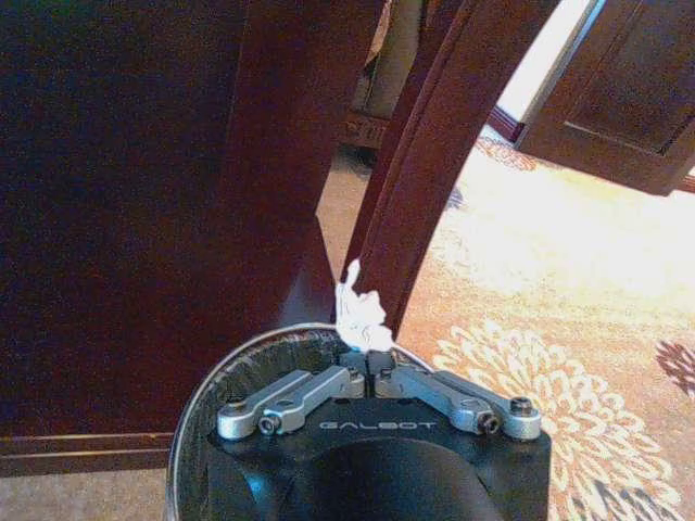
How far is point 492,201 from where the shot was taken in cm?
133.5

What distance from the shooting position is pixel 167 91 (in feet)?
1.960

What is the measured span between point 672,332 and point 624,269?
0.825 ft

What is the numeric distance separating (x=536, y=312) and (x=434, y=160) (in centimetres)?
71.2

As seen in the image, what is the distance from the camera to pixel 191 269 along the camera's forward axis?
0.635 metres

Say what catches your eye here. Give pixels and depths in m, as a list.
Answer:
- trash bin (218,384): 0.291 m

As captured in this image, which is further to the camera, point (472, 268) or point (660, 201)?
point (660, 201)

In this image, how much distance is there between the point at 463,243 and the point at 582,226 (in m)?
0.615

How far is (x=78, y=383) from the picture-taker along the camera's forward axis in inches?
18.17

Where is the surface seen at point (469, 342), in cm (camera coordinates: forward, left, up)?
(79.2, -23.4, -14.9)

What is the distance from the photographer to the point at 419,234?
0.389m

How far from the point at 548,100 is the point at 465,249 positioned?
1.071 m

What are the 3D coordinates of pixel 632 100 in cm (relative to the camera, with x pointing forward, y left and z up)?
(173.0, -118.2, 66.7)

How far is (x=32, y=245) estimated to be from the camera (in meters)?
0.579

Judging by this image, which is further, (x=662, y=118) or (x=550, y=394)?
(x=662, y=118)

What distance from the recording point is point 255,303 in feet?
2.036

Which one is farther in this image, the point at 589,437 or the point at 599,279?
the point at 599,279

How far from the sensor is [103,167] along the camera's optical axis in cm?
63.3
